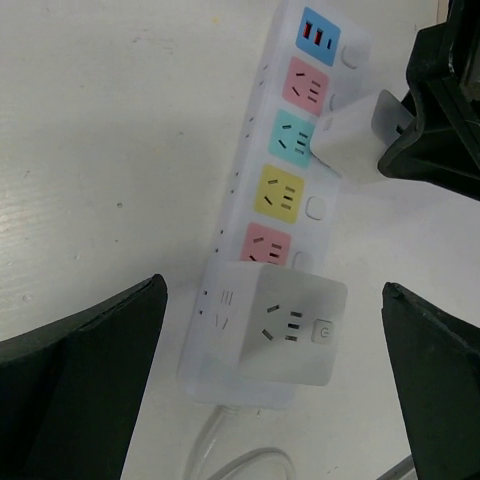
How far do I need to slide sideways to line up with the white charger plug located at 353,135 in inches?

1.7 inches to the right.

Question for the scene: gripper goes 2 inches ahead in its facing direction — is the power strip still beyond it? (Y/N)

Y.

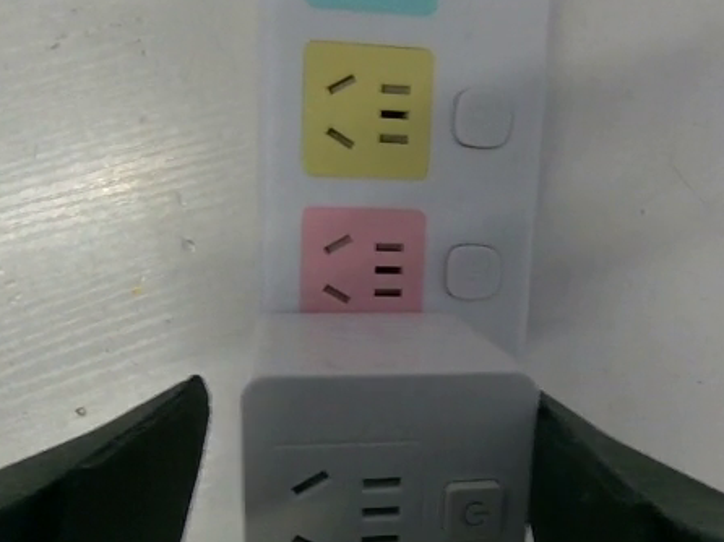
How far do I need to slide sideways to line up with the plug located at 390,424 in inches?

0.3 inches to the right.

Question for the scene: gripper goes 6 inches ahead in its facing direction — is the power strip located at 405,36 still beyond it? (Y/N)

N.

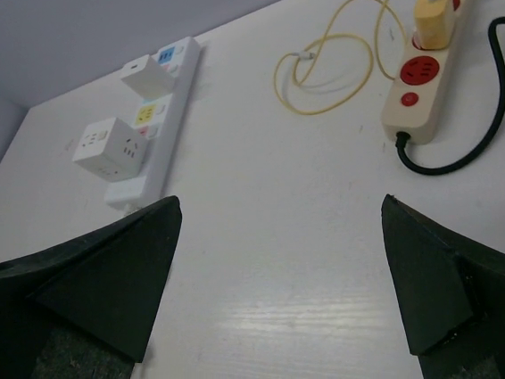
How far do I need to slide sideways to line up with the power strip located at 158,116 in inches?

7.6 inches to the left.

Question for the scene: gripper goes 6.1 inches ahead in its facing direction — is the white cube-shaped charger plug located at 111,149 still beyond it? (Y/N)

Y.

